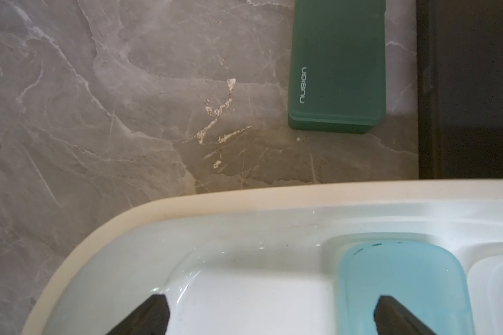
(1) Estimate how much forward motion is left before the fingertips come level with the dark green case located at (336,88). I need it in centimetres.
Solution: 10.9cm
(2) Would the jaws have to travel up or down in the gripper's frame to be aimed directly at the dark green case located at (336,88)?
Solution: up
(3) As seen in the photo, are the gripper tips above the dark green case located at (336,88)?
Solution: no
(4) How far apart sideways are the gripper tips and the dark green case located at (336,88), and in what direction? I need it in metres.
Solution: 0.050m to the right
